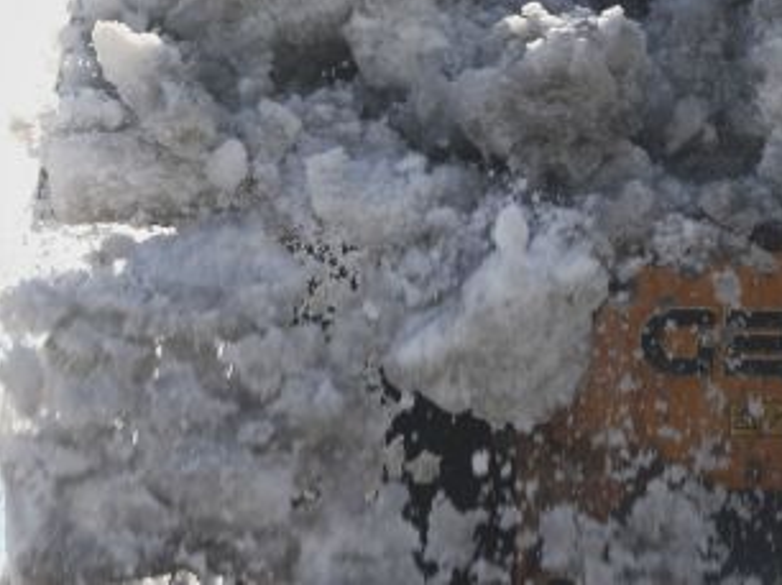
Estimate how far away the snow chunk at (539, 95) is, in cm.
814.1
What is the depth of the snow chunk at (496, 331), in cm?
800.0
